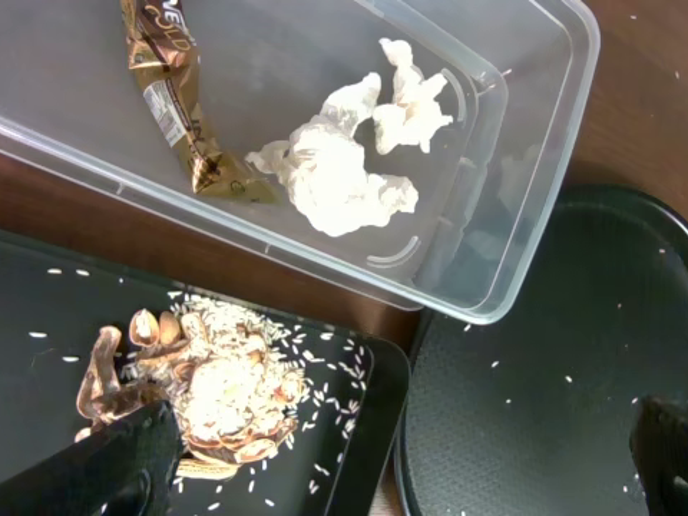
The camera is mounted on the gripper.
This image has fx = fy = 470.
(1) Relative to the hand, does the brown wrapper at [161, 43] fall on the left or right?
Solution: Left
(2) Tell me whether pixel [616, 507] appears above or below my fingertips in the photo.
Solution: Below
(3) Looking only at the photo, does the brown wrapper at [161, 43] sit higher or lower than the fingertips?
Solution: Higher
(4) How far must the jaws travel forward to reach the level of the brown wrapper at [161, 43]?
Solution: 18.6 centimeters
